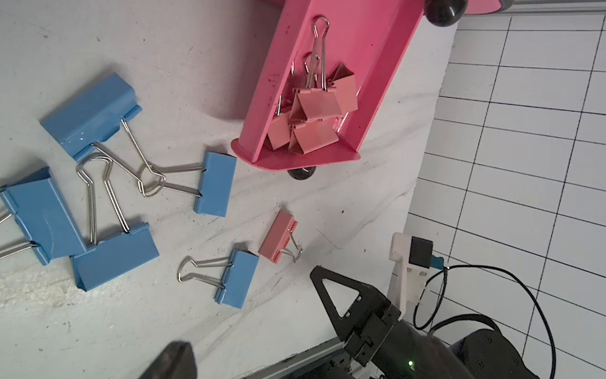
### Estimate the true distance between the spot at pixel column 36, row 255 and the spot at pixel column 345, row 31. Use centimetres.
About 28.9 centimetres

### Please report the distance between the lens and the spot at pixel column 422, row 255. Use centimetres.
About 41.8 centimetres

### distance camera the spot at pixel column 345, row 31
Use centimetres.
About 31.6 centimetres

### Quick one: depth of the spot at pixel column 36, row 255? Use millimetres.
About 215 millimetres

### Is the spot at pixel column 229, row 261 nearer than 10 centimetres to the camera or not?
No

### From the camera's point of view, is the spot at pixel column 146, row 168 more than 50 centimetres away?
No

